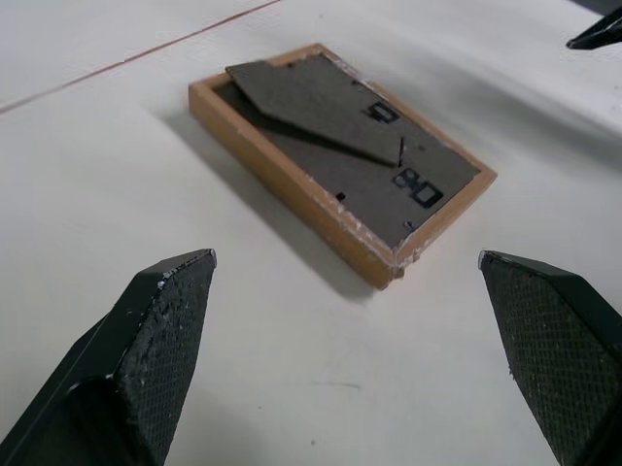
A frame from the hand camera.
Question: Give me the depth of the surface at (423, 50). Tell me briefly.
Answer: Close to 36.6 centimetres.

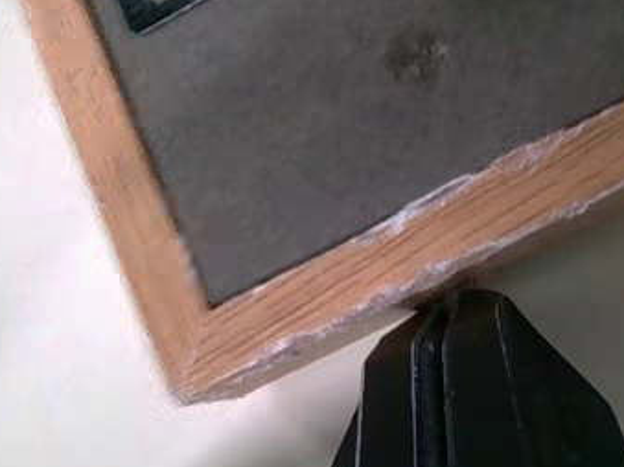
Question: Give me the depth of the surface at (223, 85). Tell me briefly.
Answer: Close to 10.3 centimetres.

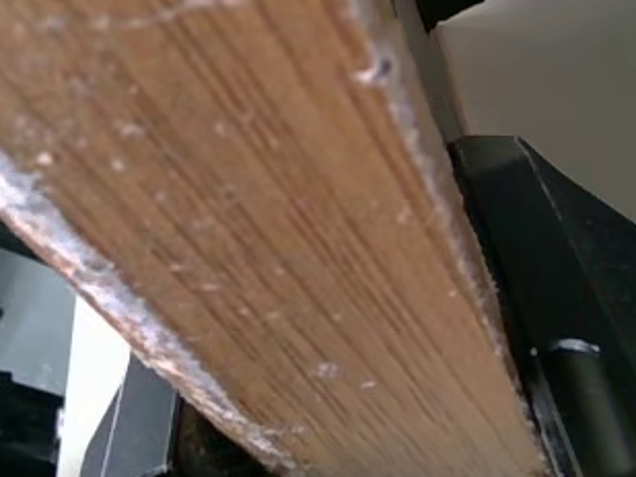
Question: Give me the depth of the surface at (429, 449). Tell me briefly.
Answer: Close to 6.9 centimetres.

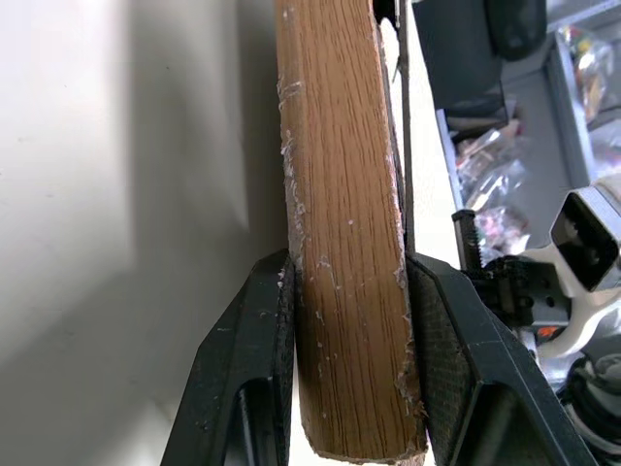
Question: Give me the depth of the surface at (208, 112). Tell me briefly.
Answer: Close to 11.3 centimetres.

